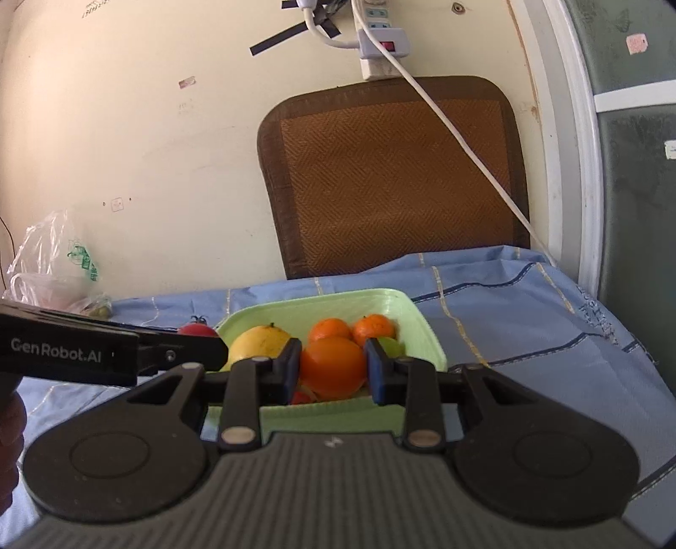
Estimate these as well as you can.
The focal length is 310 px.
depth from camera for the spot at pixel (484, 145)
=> 394 mm
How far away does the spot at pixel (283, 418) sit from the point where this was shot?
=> 156 mm
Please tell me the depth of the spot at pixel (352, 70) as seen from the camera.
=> 396 mm
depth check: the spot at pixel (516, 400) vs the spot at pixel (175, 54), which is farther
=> the spot at pixel (175, 54)
